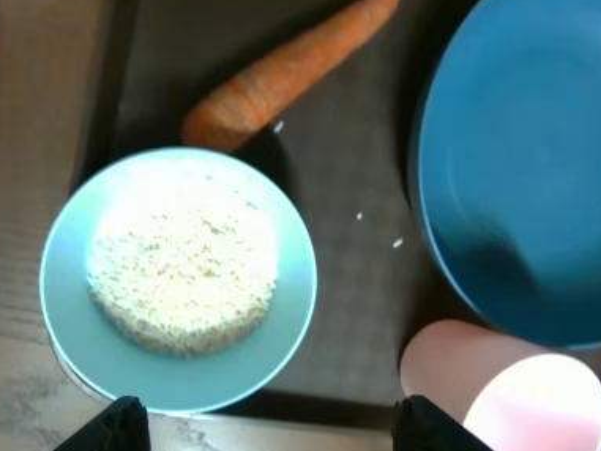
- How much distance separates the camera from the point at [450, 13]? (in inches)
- Around 11.2in.
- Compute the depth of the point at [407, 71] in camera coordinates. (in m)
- Roughly 0.283m.
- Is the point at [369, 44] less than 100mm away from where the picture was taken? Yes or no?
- no
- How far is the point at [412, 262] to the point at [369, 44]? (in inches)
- I'd say 4.8in.
